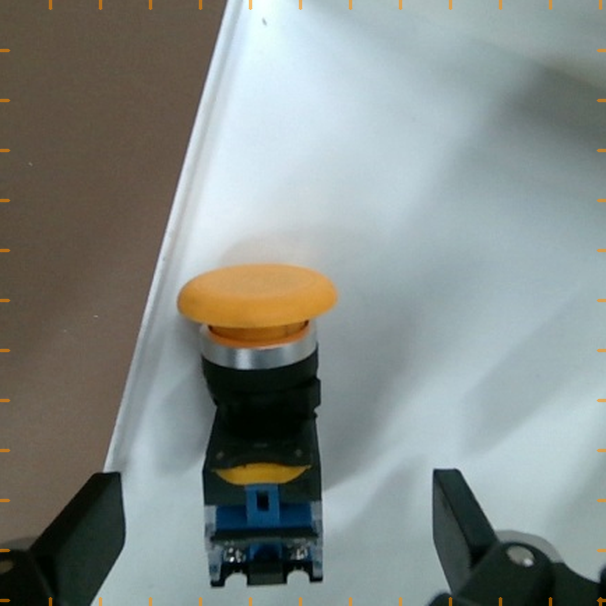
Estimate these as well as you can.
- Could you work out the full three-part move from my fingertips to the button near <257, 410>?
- Go 3 mm left, 33 mm up and 30 mm back.
